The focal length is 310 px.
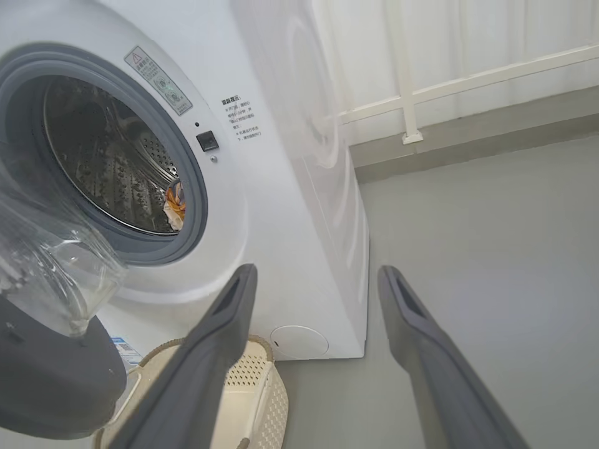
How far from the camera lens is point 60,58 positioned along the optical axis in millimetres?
366

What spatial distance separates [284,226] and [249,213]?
4.9 centimetres

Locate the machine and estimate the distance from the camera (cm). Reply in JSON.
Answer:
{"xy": [284, 156], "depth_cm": 35.6}

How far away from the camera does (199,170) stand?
0.41 metres

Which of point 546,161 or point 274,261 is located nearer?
point 274,261

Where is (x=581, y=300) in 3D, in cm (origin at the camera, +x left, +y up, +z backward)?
(-50.1, -13.4, -50.8)

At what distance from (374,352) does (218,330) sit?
1.851 ft

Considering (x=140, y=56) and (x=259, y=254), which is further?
(x=259, y=254)

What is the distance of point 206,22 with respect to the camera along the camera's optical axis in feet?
0.98

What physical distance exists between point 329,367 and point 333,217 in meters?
0.30

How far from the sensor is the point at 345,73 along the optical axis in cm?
117.4

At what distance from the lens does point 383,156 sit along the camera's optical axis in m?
1.15

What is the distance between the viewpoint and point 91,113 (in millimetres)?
686

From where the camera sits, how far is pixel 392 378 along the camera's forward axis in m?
0.51

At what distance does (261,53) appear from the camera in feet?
1.08

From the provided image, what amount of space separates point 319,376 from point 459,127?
1044 mm

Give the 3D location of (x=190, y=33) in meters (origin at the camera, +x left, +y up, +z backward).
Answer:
(0.104, 0.182, -0.306)

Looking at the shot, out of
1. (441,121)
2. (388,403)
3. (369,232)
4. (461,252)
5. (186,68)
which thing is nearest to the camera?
(186,68)

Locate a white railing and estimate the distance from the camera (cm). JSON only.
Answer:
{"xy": [474, 80], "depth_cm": 107.5}
